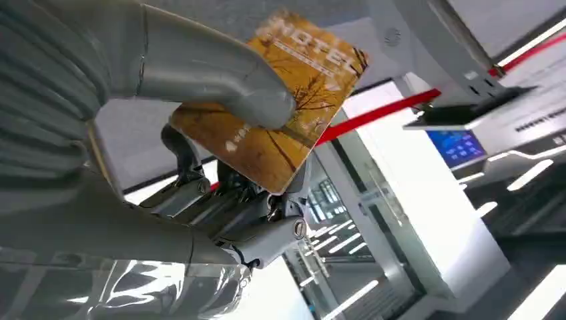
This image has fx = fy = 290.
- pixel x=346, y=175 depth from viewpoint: 363 cm.
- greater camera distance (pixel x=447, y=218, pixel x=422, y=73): Pixel x=447, y=218.
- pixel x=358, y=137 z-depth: 317 cm.
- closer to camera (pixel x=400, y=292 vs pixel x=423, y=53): Pixel x=423, y=53.
